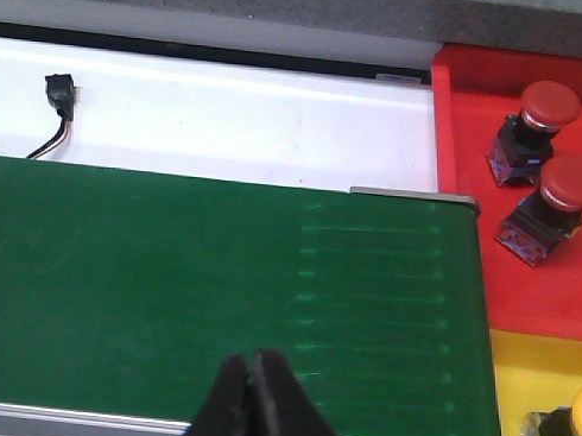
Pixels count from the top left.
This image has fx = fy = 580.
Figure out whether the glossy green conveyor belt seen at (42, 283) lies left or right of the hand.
Left.
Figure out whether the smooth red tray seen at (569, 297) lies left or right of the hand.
Right.
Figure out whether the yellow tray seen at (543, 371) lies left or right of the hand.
Right.
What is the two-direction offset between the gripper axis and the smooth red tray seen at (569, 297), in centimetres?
21.0 centimetres right and 10.5 centimetres down.
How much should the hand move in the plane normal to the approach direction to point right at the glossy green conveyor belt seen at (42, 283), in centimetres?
11.7 centimetres left and 6.3 centimetres down.
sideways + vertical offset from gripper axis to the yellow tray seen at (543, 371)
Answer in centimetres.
17.8 centimetres right and 13.5 centimetres down.
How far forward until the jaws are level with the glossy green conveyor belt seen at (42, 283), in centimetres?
~19.1 centimetres.
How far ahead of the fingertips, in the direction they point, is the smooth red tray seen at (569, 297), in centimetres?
~26.2 centimetres.
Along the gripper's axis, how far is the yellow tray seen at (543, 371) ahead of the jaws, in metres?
~0.219 metres.
